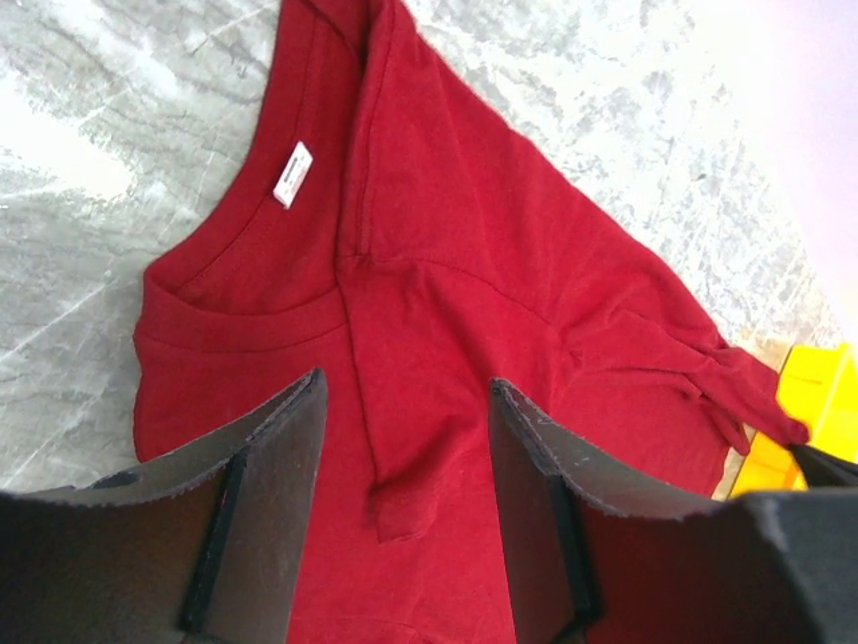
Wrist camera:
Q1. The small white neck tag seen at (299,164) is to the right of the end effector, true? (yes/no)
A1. no

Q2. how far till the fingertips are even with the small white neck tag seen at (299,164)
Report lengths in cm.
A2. Roughly 13.2 cm.

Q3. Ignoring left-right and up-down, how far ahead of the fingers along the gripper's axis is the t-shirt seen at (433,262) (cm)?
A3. Estimated 13.8 cm.

